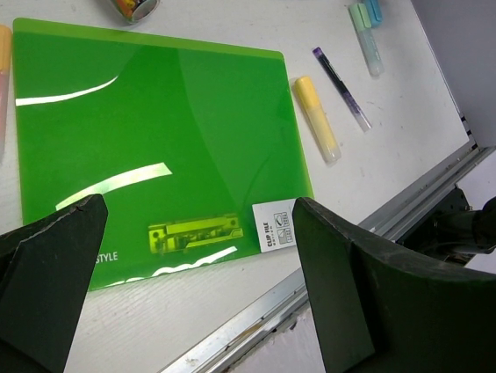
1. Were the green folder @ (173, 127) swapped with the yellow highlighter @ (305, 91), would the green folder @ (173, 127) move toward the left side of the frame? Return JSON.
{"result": "no"}
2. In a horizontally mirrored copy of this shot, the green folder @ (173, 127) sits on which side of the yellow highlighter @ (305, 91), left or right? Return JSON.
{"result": "right"}
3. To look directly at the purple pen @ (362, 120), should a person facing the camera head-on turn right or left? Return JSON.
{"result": "left"}
